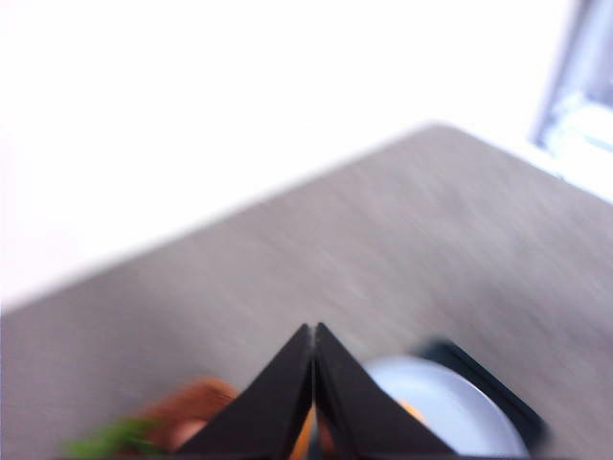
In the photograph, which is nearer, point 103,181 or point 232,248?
point 103,181

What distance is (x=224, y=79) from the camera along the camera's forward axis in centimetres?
65.8

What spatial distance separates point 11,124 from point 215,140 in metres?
0.278

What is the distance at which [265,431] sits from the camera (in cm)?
7.2

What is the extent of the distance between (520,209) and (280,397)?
853mm

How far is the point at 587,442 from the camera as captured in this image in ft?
1.642

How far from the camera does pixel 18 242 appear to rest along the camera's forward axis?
1.924 ft

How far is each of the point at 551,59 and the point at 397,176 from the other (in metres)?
0.729

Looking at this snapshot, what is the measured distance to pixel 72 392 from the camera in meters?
0.527

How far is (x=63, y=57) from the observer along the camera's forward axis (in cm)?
51.0

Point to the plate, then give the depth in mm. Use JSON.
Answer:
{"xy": [450, 402], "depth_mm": 529}

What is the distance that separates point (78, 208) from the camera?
614 mm

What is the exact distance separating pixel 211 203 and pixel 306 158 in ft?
0.706

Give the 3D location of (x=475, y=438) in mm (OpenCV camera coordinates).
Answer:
(184, 237, 498)

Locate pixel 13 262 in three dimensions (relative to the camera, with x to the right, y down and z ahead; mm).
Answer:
(-409, 43, 596)

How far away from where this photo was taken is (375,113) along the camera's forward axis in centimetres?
92.8

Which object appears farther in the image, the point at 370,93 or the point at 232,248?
the point at 370,93

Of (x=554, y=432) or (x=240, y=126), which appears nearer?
(x=554, y=432)
